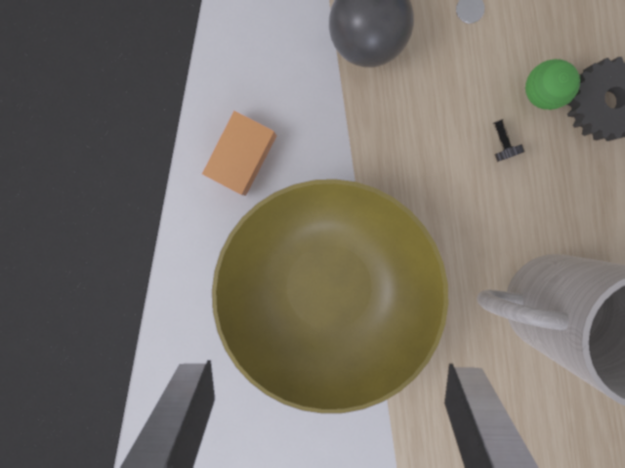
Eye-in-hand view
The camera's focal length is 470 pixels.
<question>distance camera the surface at (474, 91)</question>
<answer>13.5 inches</answer>
<question>How far away from the viewer does the surface at (63, 225) sit?</question>
<answer>40.4 inches</answer>
<question>Work out how far the coin at (470, 11) is from the camera's viewpoint.</question>
<answer>13.4 inches</answer>
<question>what depth is the mug at (573, 319) at</question>
<answer>9.9 inches</answer>
<question>I need to know if the ball at (370, 29) is closer than 18 inches to the camera. (Y/N)</question>
<answer>Y</answer>
<question>What distance separates the bolt at (506, 142) from the camera?</question>
<answer>13.1 inches</answer>
<question>distance from camera to the gear at (594, 100)?</question>
<answer>12.9 inches</answer>
<question>Please compare the surface at (83, 302) and the bowl at (329, 296) and say which is nearer to the camera.</question>
<answer>the bowl at (329, 296)</answer>
